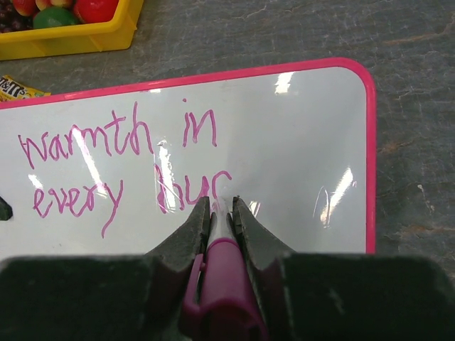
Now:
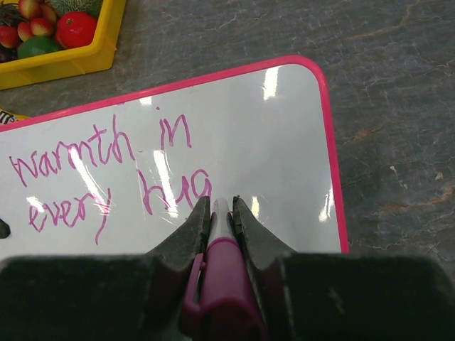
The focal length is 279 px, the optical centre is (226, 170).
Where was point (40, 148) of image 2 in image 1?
[52, 129]
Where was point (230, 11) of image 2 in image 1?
[260, 0]
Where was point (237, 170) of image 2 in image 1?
[264, 177]
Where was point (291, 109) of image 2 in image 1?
[333, 117]
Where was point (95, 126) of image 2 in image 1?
[114, 112]
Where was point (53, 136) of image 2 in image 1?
[68, 118]
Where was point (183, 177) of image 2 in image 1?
[204, 177]
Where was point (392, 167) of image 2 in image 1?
[419, 185]
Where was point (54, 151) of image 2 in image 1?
[67, 135]
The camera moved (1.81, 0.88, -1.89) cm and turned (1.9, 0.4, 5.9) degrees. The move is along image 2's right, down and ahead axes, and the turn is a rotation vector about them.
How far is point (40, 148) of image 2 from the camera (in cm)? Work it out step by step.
In image 1: (52, 129)
Lens distortion: small
With the camera's turn undone = (52, 129) rotated by (-1.9, -0.4, -5.9) degrees = (47, 156)
Parallax in y = 156 - 148 = 8 px, too small to triangulate
Depth by eye: about 24.7 cm
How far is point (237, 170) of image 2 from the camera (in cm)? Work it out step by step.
In image 1: (264, 177)
Lens distortion: small
With the camera's turn undone = (264, 177) rotated by (-1.9, -0.4, -5.9) degrees = (263, 182)
Parallax in x = 263 - 237 = 26 px
Pixels from centre = 263 - 226 = 37 px
Depth = (focal length * move right - pixels from centre * move ahead) / parallax = (279 * 1.81 - 37 * (-1.89)) / 26 = (504.99 - (-69.93)) / 26 = 574.92 / 26 = 22.1 cm
